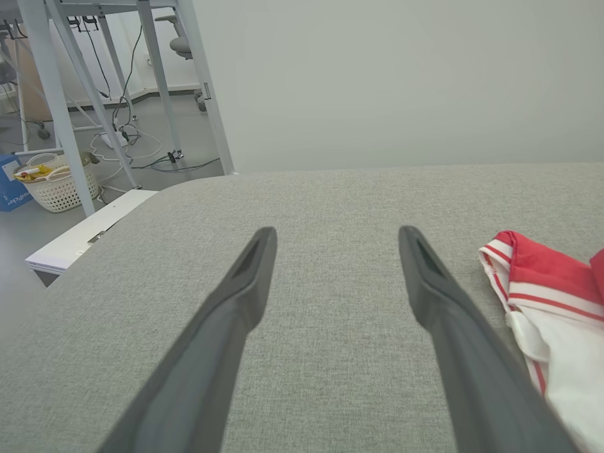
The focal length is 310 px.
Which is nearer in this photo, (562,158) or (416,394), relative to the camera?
(416,394)

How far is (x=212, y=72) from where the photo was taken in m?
0.655

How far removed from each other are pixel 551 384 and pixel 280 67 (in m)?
0.644

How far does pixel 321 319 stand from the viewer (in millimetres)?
239

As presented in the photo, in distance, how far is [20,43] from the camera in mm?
1909

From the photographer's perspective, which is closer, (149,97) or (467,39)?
(467,39)

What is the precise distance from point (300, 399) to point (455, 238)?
0.200m

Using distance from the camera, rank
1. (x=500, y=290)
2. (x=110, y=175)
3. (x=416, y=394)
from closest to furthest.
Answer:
(x=416, y=394), (x=500, y=290), (x=110, y=175)

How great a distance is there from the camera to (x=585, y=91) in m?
0.524

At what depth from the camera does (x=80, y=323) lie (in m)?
0.278

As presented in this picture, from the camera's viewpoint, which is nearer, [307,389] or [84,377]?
[307,389]

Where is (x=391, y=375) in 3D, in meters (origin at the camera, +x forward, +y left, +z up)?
(0.199, -0.058, -0.097)

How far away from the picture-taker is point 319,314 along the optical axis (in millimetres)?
243

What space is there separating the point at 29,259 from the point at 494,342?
947 mm

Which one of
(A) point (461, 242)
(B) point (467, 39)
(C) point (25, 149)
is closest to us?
(A) point (461, 242)

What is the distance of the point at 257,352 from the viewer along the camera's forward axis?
22.7 cm

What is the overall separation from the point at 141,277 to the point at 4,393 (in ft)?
0.417

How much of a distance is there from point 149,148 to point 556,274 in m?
2.023

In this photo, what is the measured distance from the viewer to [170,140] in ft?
6.274

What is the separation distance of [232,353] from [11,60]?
9.411 ft

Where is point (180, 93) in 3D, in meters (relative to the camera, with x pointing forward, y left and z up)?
(2.975, 1.164, 1.285)

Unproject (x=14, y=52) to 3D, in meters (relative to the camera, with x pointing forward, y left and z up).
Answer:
(1.976, 1.864, 1.125)

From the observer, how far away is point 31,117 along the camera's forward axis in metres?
2.253
